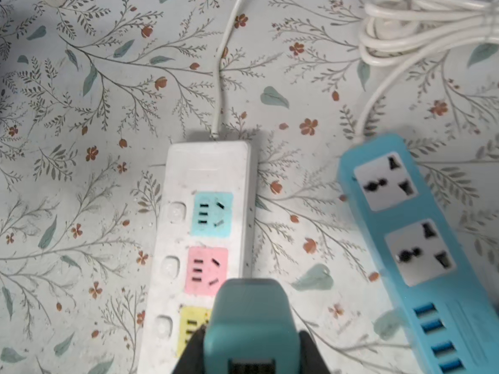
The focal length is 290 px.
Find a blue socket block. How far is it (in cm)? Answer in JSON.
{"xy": [213, 203], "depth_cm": 23.5}
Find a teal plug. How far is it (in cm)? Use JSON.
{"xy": [252, 339], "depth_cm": 7.4}
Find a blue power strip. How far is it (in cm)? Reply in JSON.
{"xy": [467, 355], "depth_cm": 17.1}
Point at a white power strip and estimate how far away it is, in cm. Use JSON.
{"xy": [204, 238], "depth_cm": 22.9}
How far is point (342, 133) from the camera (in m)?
0.26
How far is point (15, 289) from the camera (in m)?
0.30
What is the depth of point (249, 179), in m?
0.24
